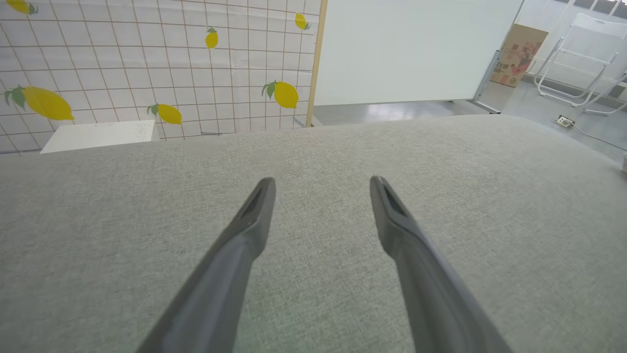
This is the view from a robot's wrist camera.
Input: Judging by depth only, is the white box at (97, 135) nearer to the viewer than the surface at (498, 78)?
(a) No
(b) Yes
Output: (b)
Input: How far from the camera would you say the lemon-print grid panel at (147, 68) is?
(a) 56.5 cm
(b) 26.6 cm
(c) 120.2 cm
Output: (a)
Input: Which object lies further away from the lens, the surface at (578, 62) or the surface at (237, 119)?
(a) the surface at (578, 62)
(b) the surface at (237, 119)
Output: (a)
